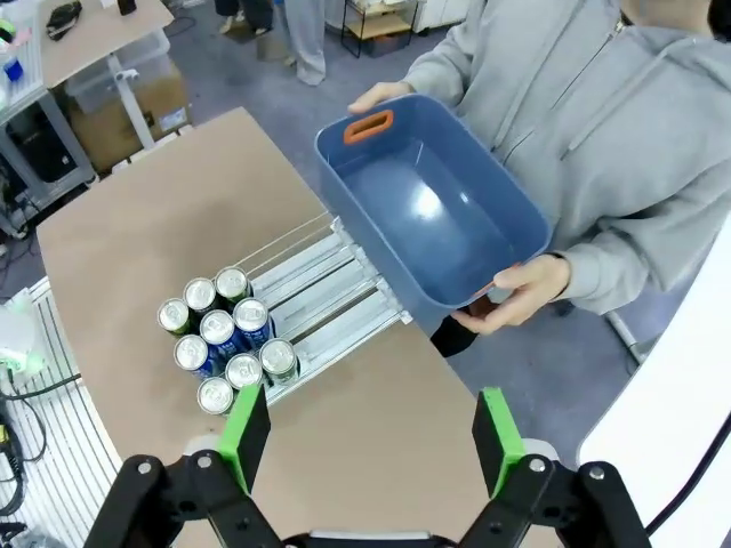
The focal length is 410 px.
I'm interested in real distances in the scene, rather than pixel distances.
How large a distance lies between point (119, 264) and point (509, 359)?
152.6 cm

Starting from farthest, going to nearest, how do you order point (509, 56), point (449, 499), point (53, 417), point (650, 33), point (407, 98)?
point (53, 417)
point (449, 499)
point (407, 98)
point (509, 56)
point (650, 33)

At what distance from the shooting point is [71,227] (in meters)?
0.756

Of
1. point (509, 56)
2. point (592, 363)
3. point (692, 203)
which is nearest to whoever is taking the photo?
point (692, 203)

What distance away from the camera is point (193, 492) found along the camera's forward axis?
0.286 ft

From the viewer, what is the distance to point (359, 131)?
535 millimetres

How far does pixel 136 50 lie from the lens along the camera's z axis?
1429 millimetres

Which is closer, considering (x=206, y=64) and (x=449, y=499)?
(x=449, y=499)

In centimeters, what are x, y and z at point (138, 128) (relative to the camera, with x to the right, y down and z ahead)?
(-107.5, -74.1, 165.9)

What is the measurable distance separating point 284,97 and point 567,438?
223.6 cm

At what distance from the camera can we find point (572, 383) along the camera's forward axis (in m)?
1.678

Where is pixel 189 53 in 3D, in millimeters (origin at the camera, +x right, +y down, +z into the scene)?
(-1153, -1519, 2237)

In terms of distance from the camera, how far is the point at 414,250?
551 mm

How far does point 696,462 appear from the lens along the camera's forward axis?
26.66 inches

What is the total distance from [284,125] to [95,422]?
5.632ft

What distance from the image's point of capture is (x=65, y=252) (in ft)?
2.404

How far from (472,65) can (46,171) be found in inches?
77.27

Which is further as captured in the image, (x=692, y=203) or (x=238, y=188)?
(x=238, y=188)

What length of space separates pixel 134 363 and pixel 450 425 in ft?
1.918

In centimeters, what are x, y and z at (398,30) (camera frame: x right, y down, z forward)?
(20.7, -154.3, 216.7)

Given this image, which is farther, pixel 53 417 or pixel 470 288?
pixel 53 417

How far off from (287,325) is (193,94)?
1996 mm

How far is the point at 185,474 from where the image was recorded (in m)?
0.091
